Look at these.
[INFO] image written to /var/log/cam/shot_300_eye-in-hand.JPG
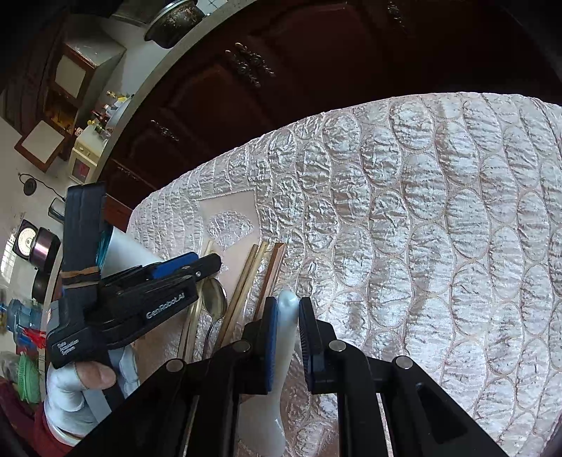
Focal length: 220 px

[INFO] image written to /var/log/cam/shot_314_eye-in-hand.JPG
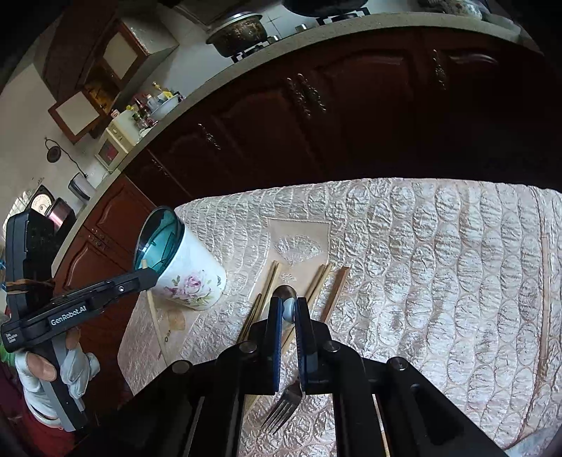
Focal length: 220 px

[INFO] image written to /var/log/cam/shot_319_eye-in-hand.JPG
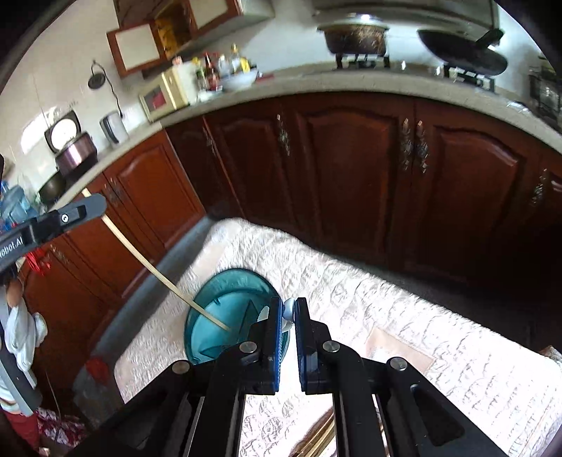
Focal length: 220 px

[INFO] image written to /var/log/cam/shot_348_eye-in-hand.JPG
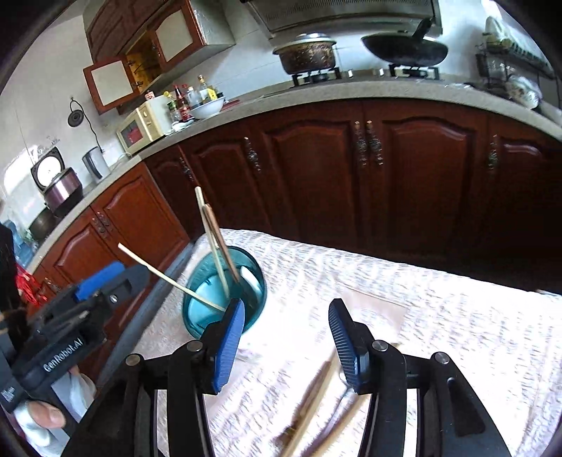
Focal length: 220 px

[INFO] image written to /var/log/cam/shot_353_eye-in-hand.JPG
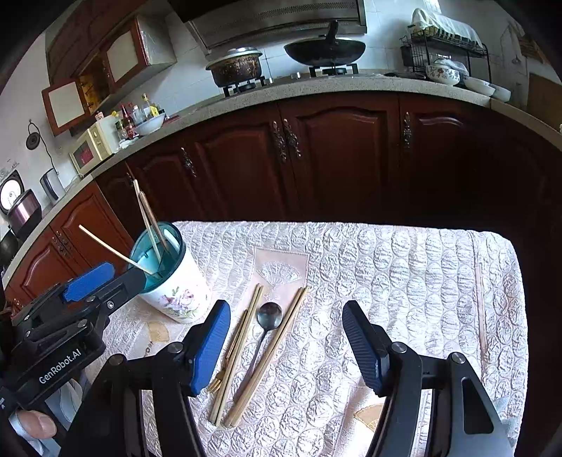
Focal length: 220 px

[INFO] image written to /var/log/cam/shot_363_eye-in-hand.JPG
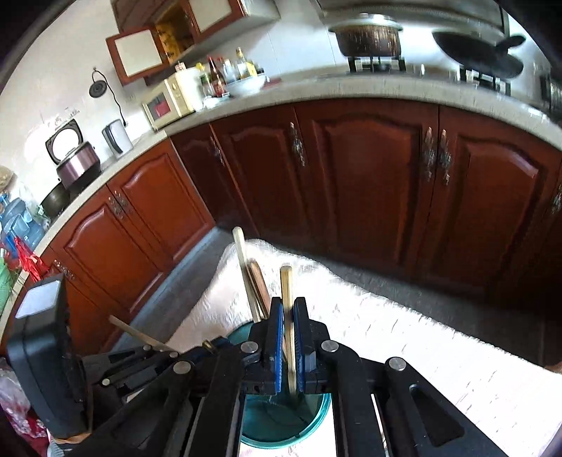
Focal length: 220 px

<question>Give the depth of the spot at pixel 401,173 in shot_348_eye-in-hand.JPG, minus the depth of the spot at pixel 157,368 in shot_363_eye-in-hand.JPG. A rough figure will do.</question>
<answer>18 inches</answer>
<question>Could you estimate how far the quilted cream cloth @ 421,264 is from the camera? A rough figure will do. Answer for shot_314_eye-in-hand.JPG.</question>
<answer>8 inches</answer>
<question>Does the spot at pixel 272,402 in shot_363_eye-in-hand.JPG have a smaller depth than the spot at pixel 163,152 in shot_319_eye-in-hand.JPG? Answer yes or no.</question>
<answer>yes</answer>
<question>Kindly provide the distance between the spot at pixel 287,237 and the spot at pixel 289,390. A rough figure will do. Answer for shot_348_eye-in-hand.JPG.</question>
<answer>32 inches</answer>
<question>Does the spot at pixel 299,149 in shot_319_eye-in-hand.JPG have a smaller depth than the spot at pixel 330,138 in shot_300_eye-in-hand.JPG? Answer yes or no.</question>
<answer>no</answer>
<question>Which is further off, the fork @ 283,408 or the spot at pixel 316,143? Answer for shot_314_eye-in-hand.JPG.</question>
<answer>the spot at pixel 316,143</answer>
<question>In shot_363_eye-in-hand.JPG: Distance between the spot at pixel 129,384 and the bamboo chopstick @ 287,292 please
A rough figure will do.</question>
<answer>5 inches</answer>
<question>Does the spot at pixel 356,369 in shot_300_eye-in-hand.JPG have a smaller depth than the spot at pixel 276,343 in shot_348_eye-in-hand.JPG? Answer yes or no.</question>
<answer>yes</answer>
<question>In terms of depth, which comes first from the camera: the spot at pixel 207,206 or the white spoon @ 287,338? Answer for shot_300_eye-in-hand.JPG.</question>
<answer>the white spoon @ 287,338</answer>
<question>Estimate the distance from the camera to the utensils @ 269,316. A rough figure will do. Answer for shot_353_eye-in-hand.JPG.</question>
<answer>12 inches</answer>
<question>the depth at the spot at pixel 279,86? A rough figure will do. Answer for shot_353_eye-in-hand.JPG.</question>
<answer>21 inches</answer>
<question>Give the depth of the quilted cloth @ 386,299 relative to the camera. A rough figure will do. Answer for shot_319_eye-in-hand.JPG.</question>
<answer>10 inches</answer>
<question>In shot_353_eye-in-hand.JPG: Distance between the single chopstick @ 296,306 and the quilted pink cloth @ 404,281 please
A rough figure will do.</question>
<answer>7 inches</answer>
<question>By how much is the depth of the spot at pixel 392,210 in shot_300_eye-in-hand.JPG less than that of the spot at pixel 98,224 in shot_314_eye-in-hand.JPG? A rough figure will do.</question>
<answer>30 inches</answer>
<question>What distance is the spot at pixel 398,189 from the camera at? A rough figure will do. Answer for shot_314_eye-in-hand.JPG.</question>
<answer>9 inches</answer>
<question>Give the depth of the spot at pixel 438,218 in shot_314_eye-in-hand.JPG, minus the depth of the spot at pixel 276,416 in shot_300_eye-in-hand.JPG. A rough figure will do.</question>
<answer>3 inches</answer>
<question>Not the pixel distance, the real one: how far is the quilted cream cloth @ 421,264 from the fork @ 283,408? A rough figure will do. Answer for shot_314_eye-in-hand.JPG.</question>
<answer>8 inches</answer>
